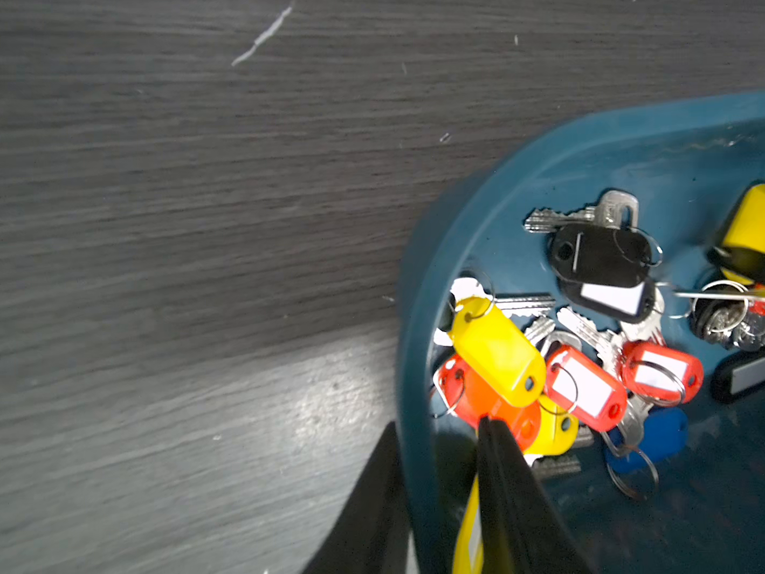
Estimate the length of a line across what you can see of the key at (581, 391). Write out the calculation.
Real span ≈ 1.9 cm
Edges: (567, 410), (600, 367)
Apparent span = sqrt((600 - 567)^2 + (410 - 367)^2) = 54 px
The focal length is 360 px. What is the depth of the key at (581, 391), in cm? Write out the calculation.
Distance = focal length * real span / apparent span = 360 * 1.9 / 54 = 12.7 cm
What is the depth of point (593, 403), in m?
0.137
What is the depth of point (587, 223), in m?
0.136
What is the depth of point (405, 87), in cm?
11.9
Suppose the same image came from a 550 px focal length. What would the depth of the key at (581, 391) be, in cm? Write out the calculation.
Distance = focal length * real span / apparent span = 550 * 1.9 / 54 = 19.4 cm
